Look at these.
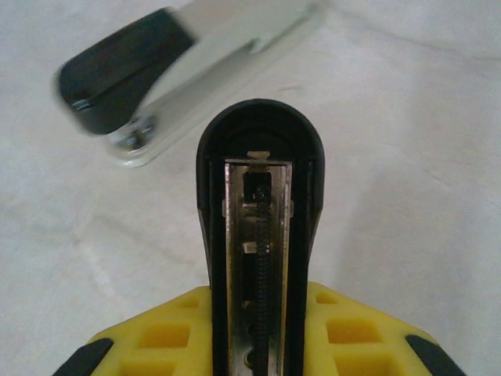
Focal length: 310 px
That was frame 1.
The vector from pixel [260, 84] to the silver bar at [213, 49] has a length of 45mm.
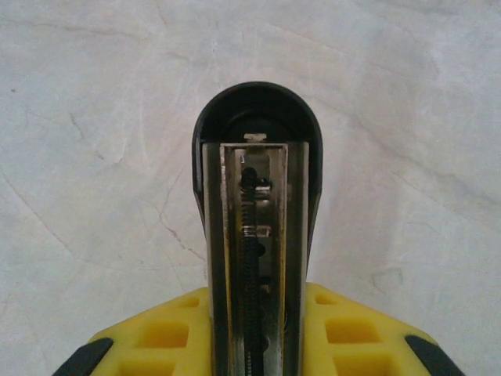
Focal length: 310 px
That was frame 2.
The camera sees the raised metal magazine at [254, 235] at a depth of 65mm.
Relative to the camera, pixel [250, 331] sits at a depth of 66mm.
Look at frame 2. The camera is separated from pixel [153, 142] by 190mm.
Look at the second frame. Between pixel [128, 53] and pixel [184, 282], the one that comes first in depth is pixel [184, 282].
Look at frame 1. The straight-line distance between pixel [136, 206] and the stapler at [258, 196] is 132mm.
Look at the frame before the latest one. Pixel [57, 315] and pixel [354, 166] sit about 182mm from each other.
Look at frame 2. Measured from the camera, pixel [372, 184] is 164mm away.
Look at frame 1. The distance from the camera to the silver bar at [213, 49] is 147mm.
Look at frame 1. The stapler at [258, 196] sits 62mm from the camera.
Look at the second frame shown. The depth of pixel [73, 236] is 169mm.
